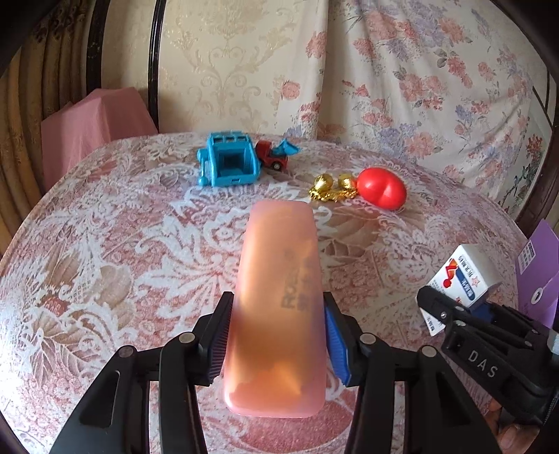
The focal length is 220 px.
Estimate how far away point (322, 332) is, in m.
0.095
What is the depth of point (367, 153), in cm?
42.0
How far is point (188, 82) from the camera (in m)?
0.539
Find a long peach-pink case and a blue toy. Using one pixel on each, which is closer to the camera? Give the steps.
Long peach-pink case: pixel (274, 372), depth ~ 8.1 cm
Blue toy: pixel (230, 161), depth ~ 24.7 cm
Comparison: 8.1 < 24.7
Closer to the camera: long peach-pink case
